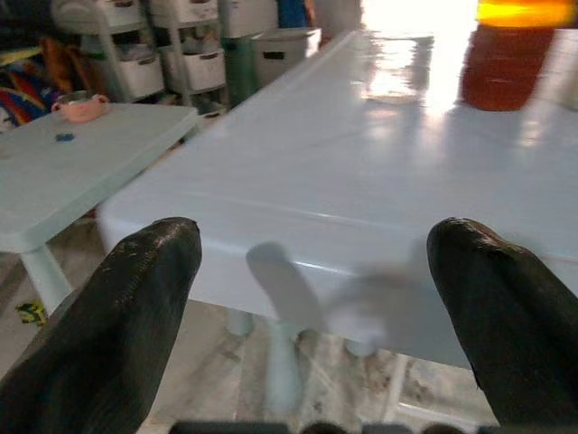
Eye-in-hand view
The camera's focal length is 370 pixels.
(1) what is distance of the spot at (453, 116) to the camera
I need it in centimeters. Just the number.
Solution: 30.9
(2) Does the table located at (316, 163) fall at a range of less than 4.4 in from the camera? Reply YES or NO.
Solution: NO
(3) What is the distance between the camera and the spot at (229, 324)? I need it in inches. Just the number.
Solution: 39.1
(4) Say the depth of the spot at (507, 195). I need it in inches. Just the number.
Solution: 7.9
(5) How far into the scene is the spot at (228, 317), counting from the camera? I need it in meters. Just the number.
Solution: 0.981
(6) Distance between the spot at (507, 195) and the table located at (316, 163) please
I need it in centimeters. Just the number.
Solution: 11.1
